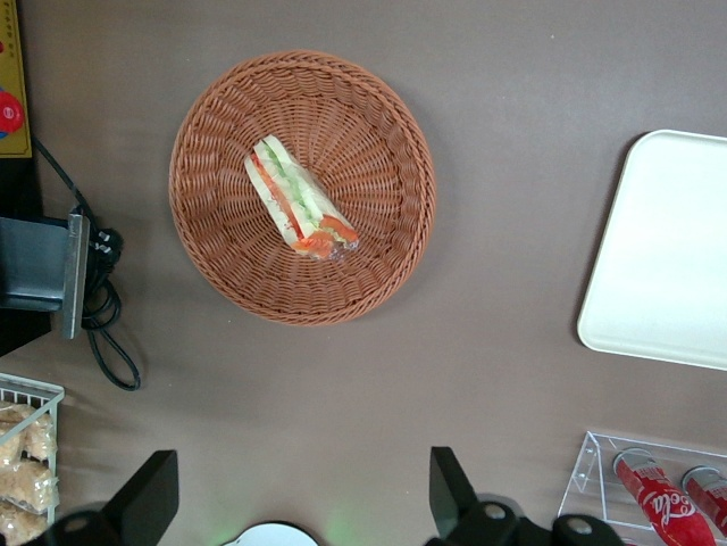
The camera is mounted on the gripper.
> At which pixel can you see the cream tray, and how far away, in centimeters?
(x=670, y=262), 52 cm
> How far does the camera sit from point (x=595, y=498) (centimeters)? No need to be exact. Number only.
62
> Can you see the round reddish-brown basket? Return a boolean.
True
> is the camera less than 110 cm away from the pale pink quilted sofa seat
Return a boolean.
No pale pink quilted sofa seat in this image
> Give the pixel coordinates of a sandwich.
(x=301, y=209)
